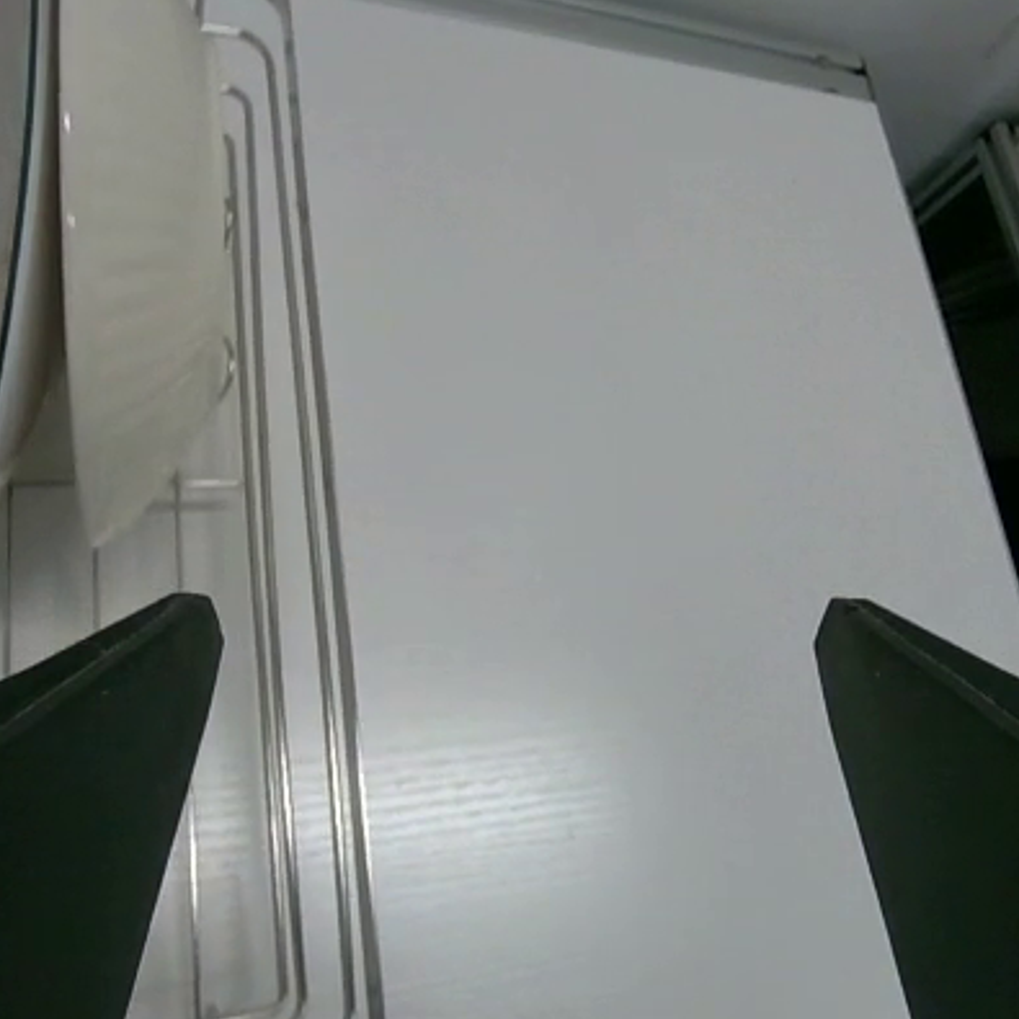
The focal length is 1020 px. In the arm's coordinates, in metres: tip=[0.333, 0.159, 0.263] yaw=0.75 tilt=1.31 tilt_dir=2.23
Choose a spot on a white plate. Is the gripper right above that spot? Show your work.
White plate: pixel (143, 259)
Spot straight below the gripper: (294, 830)
Offset right in the picture: about -0.068 m
Offset up in the picture: about 0.116 m
Picture right, in the arm's axes = (cos(yaw), sin(yaw)) = (cos(0.75), sin(0.75)) = (0.732, 0.682)
Picture up, in the arm's axes = (-sin(yaw), cos(yaw)) = (-0.682, 0.732)
Move = offset right * picture right + offset up * picture up = -0.068 * (0.732, 0.682) + 0.116 * (-0.682, 0.732) = (-0.129, 0.039) m
Goal = tip + move = (0.333, 0.159) + (-0.129, 0.039) = (0.204, 0.198) m
Distance to move = sqrt((-0.129)^2 + 0.039^2) = 0.135 m
Lined up (within 0.02 m)? 0.135 >= 0.02, so no
